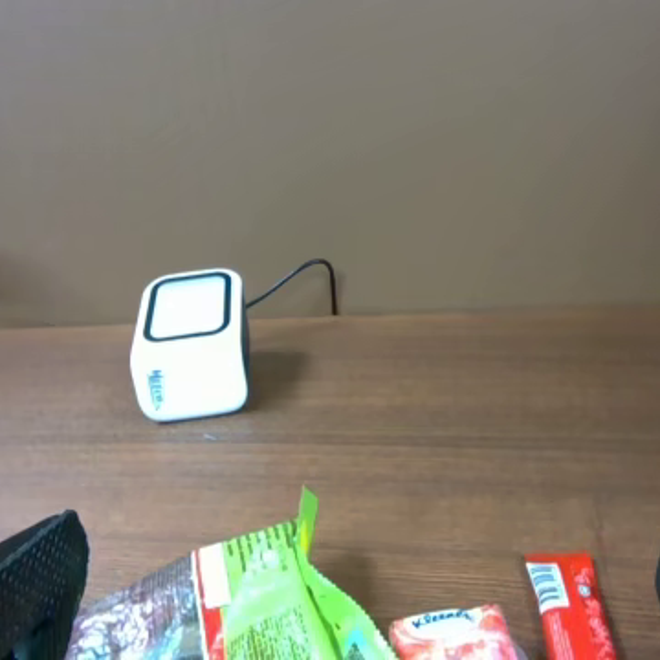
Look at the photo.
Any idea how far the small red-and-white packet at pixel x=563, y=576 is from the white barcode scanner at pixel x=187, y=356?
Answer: about 31.4 cm
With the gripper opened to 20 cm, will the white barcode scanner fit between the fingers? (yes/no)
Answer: yes
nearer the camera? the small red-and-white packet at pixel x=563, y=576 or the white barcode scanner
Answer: the small red-and-white packet
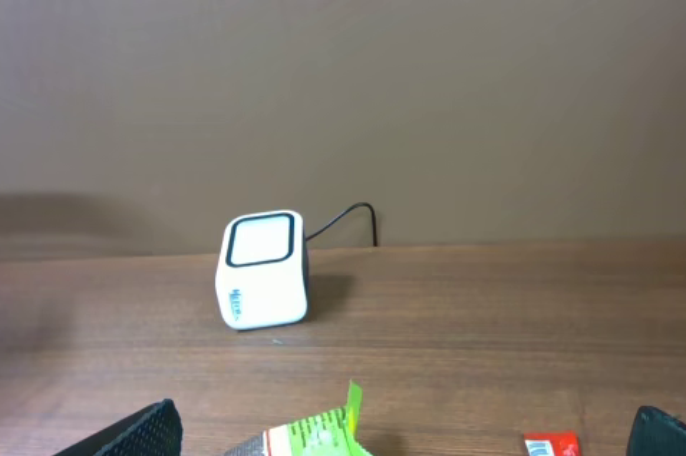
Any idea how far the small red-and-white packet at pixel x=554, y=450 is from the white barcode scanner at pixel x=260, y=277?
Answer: about 31.4 cm
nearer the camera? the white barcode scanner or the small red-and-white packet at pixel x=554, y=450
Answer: the small red-and-white packet
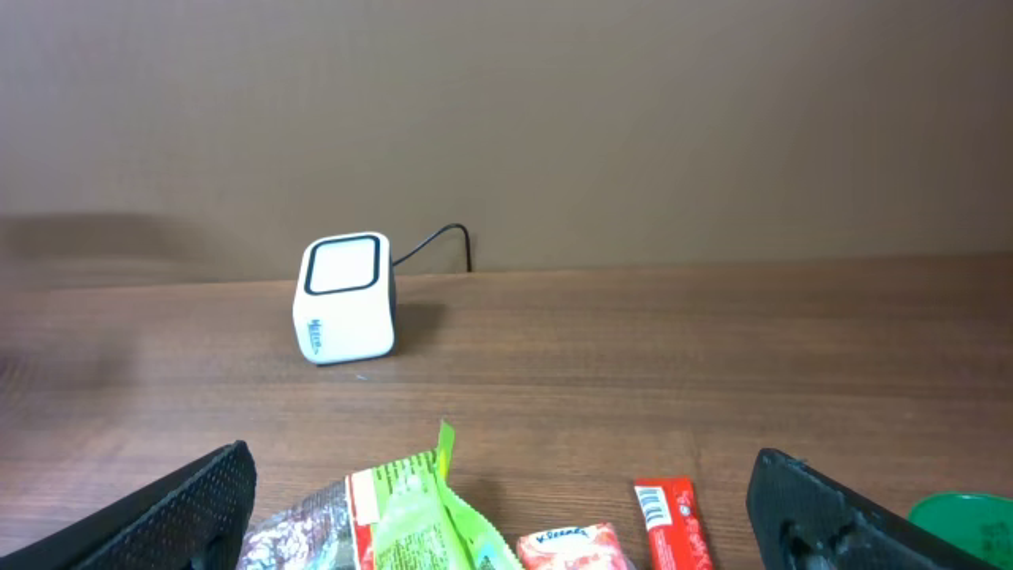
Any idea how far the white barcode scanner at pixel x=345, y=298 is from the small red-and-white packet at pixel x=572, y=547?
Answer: about 30.3 cm
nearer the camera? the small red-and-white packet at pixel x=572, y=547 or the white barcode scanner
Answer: the small red-and-white packet
